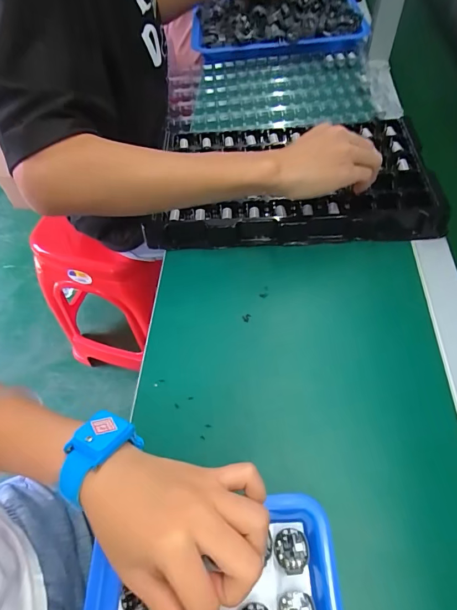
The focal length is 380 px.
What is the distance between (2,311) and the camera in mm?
1247

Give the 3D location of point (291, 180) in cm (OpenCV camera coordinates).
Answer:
(6.5, -12.8, 39.3)

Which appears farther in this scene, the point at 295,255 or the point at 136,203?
the point at 295,255

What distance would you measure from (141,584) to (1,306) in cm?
126.8

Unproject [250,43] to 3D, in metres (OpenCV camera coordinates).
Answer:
(0.040, -0.467, 0.685)

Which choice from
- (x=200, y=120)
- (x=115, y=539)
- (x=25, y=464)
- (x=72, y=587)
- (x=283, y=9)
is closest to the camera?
(x=115, y=539)

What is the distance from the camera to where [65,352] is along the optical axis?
1.210m

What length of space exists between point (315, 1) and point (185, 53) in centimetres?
70.5

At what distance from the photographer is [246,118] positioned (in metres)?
0.602

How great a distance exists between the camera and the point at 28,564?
338 millimetres

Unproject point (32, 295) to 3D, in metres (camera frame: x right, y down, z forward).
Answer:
(-0.636, -0.030, 1.248)

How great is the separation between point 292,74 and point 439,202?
0.392m

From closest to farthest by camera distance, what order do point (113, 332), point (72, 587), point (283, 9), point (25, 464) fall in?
point (25, 464) < point (72, 587) < point (283, 9) < point (113, 332)

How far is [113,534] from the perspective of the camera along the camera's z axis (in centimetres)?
22.6

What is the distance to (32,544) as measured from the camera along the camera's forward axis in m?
0.358

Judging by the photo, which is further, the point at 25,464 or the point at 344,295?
the point at 344,295

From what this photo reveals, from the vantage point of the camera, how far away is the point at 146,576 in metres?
0.221

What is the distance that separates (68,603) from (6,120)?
44.5cm

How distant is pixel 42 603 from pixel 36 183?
0.369 m

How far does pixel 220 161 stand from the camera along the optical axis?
1.233 ft

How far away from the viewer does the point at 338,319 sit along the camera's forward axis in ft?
1.382

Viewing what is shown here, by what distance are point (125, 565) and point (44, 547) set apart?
204 mm

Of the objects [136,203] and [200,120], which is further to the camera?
[200,120]
